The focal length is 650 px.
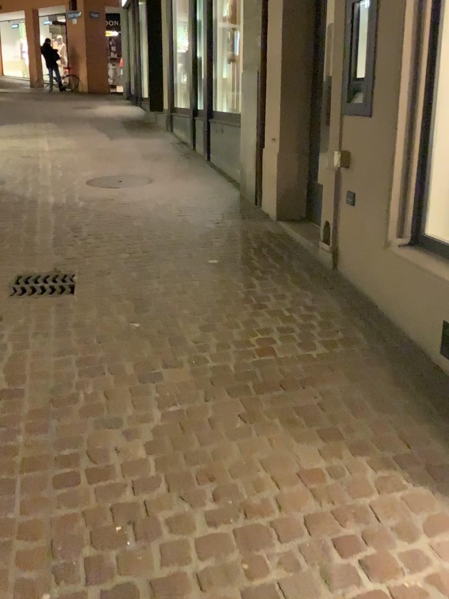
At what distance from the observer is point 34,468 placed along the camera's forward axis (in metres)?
2.18

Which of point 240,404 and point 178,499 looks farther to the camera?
point 240,404

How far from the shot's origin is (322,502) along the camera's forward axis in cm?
200

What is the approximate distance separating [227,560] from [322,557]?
0.86 feet

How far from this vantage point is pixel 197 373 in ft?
9.26

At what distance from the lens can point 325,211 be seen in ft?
13.6

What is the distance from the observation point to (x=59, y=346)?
3087 mm

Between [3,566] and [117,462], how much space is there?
545mm

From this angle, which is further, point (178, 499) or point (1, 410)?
point (1, 410)

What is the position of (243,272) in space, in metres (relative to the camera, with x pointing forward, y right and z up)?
(4.05, 0.12, 0.17)

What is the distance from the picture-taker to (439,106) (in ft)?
10.5

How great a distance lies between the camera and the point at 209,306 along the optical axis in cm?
355

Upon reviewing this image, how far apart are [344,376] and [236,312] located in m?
0.87

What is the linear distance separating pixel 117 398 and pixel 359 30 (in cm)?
240

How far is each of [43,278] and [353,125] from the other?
6.75 ft

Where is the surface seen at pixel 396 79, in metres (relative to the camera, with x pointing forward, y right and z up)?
(3.18, 0.84, 1.07)

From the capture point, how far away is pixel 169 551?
182 cm

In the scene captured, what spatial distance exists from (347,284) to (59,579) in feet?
8.35

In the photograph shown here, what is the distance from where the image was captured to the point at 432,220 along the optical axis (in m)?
3.33

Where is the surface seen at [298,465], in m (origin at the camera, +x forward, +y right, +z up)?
(2.18, 0.25, -0.56)
